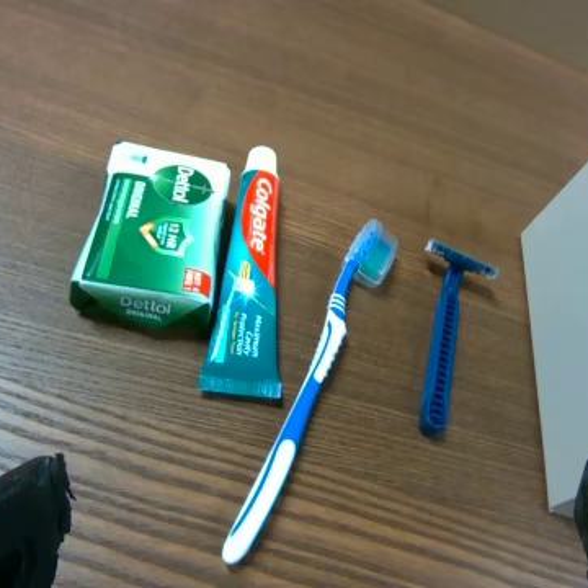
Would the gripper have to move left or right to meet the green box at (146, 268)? left
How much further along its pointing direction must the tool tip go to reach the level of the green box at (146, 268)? 12.8 centimeters.
